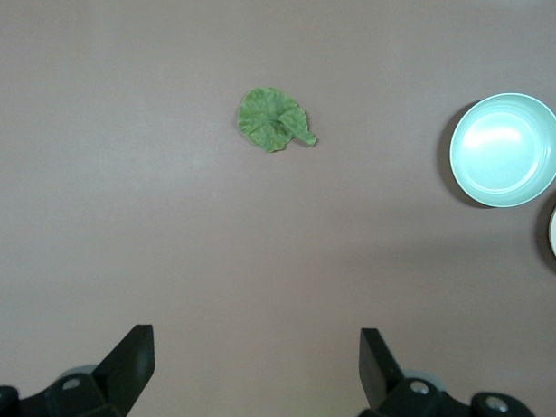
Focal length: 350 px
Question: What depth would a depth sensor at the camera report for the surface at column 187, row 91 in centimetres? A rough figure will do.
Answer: The depth is 64 cm.

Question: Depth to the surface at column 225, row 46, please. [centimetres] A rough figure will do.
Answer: Roughly 63 cm.

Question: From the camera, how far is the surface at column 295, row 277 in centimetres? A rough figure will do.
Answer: About 67 cm from the camera.

